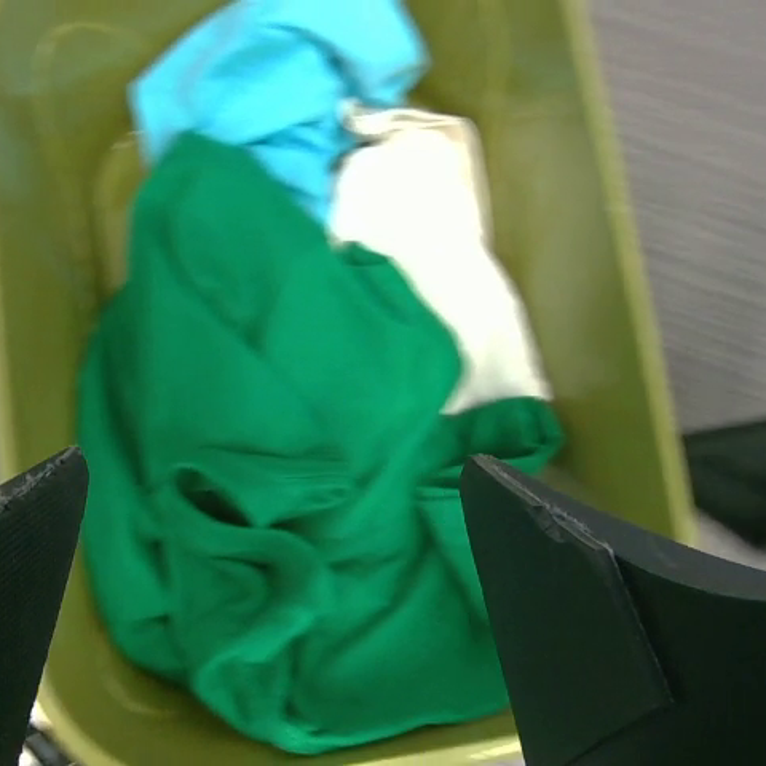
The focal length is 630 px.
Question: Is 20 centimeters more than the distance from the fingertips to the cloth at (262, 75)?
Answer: nope

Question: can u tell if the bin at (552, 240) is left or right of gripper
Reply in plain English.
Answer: The answer is right.

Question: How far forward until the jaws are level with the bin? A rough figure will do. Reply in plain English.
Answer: 17 centimeters or so.

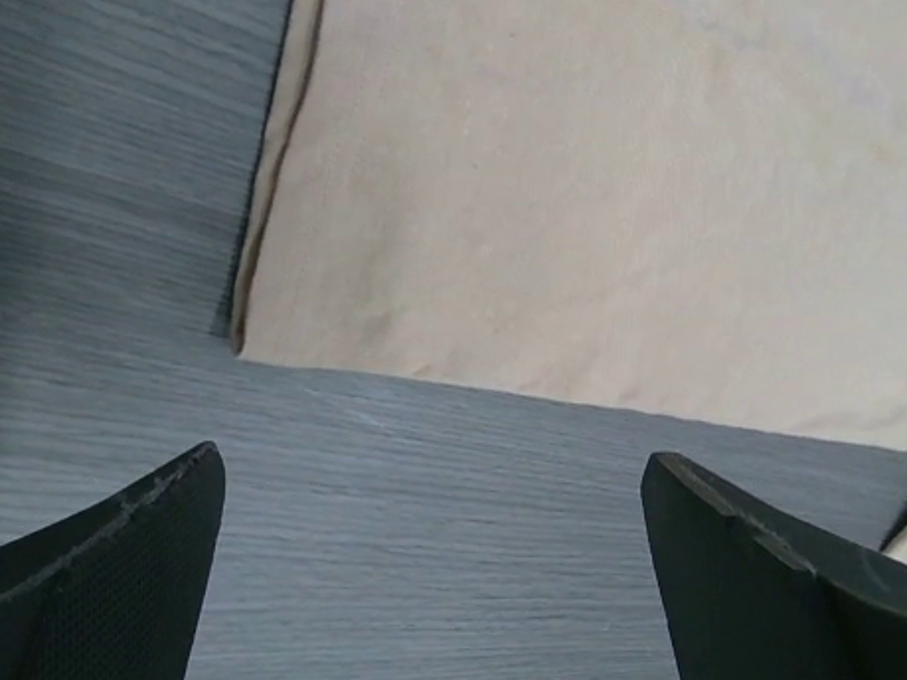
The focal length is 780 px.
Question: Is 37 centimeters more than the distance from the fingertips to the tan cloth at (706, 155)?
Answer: yep

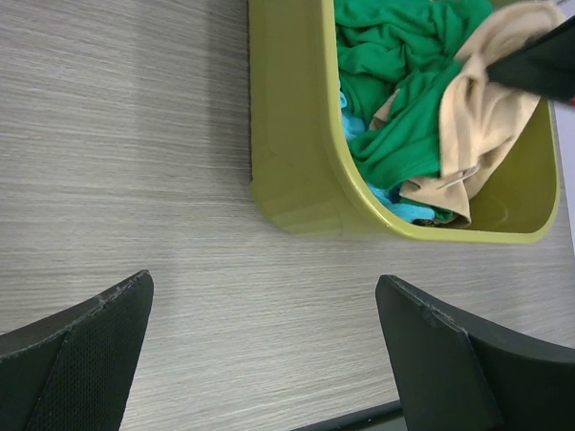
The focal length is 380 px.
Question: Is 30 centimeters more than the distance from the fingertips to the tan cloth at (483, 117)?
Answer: yep

